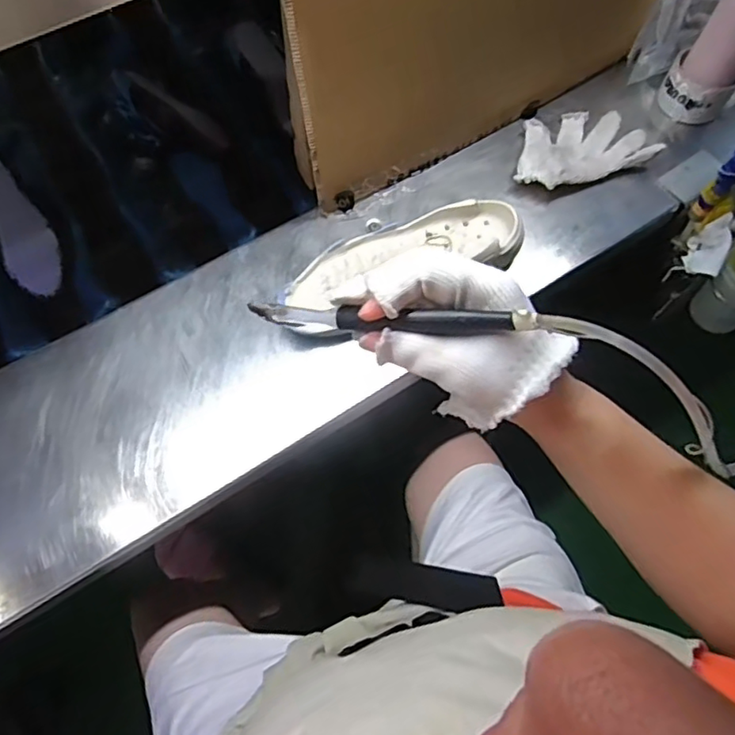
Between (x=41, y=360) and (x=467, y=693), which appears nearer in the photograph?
(x=467, y=693)

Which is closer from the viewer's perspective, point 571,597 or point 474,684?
point 474,684

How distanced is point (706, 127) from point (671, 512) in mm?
647

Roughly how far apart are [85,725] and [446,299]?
1334mm

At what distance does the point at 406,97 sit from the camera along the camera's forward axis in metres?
0.655

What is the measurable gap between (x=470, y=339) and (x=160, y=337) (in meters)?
0.434

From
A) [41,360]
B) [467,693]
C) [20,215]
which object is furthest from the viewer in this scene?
[20,215]

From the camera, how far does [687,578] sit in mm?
361

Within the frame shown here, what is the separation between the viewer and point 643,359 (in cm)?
30.7

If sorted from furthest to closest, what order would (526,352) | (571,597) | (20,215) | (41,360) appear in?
(20,215) → (41,360) → (571,597) → (526,352)

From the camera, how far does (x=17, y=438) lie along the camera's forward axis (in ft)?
1.991

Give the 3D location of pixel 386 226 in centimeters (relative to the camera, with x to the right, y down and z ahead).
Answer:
(2.2, -16.4, 66.9)

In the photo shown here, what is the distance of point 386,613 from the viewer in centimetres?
51.0

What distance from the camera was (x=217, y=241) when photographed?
2.474 ft

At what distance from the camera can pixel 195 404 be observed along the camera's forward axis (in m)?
0.621

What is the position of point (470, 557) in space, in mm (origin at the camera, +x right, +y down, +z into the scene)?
(108, 194, 655)

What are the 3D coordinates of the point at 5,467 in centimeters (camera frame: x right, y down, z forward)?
(-35.8, 9.5, 59.9)

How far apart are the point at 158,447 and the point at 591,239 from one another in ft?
1.744

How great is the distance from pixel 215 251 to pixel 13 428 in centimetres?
30.0

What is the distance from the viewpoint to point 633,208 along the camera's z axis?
70.2 cm

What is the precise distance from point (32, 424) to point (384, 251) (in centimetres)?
41.1

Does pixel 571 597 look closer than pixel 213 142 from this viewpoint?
Yes

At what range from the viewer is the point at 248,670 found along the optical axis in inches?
25.92
